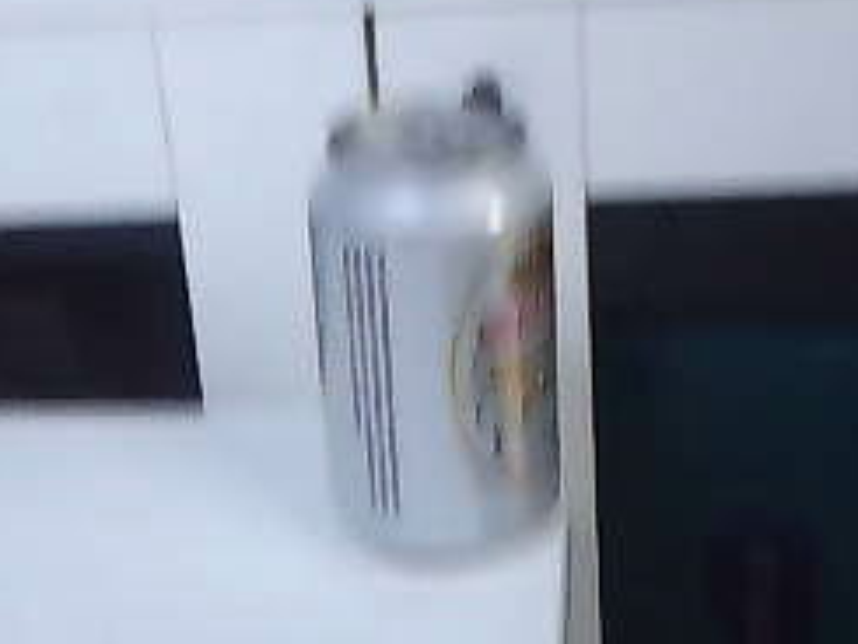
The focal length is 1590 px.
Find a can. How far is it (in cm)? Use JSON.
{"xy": [436, 197], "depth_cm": 39.5}
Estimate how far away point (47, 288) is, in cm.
57.0
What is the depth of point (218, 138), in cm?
54.4
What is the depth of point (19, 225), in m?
0.56
